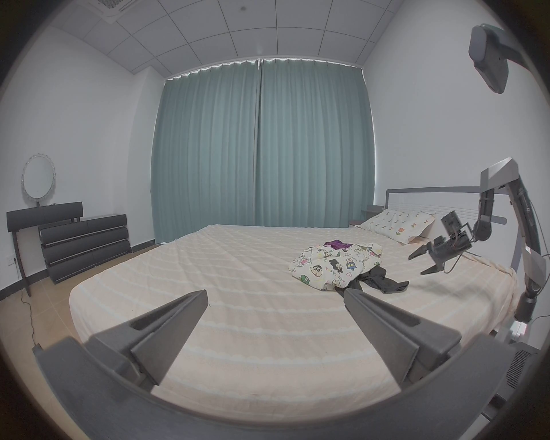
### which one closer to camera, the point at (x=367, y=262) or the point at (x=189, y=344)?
point at (x=189, y=344)

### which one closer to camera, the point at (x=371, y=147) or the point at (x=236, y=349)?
point at (x=236, y=349)

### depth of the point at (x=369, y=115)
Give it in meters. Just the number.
1.61

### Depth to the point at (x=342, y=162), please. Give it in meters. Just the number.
1.77

